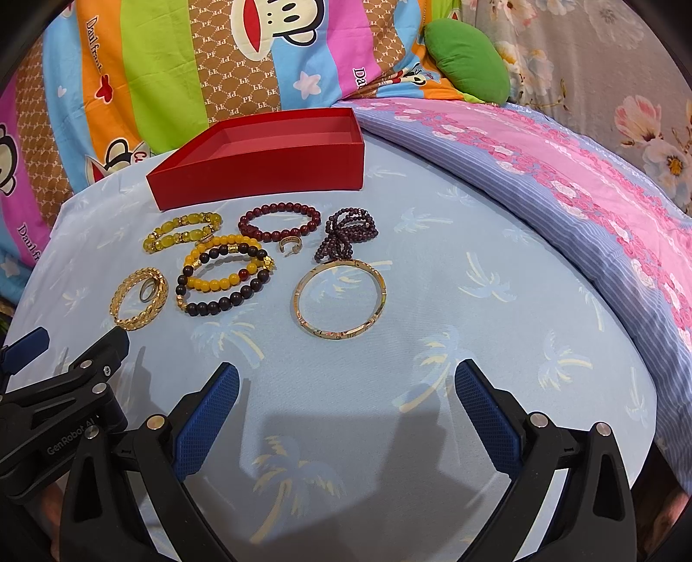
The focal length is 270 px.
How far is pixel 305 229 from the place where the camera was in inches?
8.08

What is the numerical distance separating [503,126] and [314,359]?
582 millimetres

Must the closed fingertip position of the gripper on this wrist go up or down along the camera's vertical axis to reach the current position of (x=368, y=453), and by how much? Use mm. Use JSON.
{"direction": "down", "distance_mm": 35}

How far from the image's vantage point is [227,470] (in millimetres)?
93

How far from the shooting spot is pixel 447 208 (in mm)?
236

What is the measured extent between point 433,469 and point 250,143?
491mm

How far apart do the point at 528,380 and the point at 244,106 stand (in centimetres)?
54.9

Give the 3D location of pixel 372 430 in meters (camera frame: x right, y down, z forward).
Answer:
(0.011, 0.063, 0.110)

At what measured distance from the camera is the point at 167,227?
8.68 inches

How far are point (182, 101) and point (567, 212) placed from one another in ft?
1.962

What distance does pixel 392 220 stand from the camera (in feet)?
0.723

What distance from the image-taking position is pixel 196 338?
0.470ft

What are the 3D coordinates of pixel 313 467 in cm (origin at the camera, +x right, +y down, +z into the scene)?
(-1.5, 7.7, 9.8)

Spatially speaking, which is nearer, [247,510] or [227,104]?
[247,510]

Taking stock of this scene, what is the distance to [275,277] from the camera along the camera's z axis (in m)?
0.176

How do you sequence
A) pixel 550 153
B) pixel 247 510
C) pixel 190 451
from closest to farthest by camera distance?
1. pixel 190 451
2. pixel 247 510
3. pixel 550 153

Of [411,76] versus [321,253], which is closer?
[321,253]

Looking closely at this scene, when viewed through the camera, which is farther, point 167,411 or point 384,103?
point 384,103

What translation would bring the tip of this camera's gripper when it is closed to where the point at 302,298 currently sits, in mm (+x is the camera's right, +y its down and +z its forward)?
(-29, -32, 35)

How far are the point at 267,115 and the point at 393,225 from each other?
345 millimetres

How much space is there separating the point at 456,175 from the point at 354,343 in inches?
10.01

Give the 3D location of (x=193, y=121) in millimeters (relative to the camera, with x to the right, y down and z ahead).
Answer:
(-286, -314, 362)

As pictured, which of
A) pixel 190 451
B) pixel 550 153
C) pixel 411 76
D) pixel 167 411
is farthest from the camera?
pixel 411 76

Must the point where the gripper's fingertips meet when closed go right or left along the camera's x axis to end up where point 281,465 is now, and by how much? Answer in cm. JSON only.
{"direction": "left", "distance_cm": 3.0}

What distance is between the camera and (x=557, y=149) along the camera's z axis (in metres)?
0.356

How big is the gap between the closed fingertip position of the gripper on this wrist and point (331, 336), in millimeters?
21

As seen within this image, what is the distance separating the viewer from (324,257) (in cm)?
19.0
